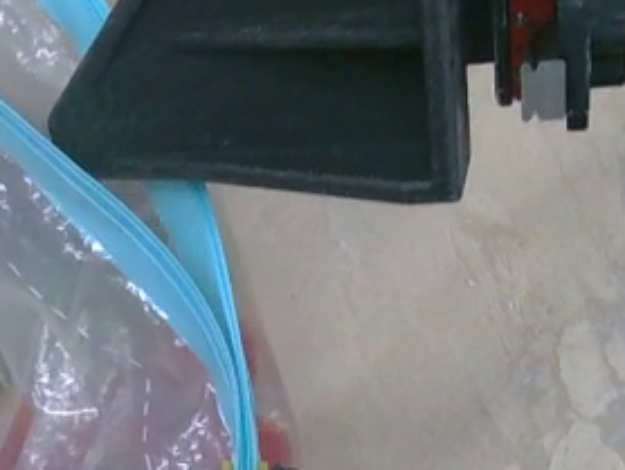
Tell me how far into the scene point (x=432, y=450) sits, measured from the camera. 357 mm
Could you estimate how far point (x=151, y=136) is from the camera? 156 mm
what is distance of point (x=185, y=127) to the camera 153 mm
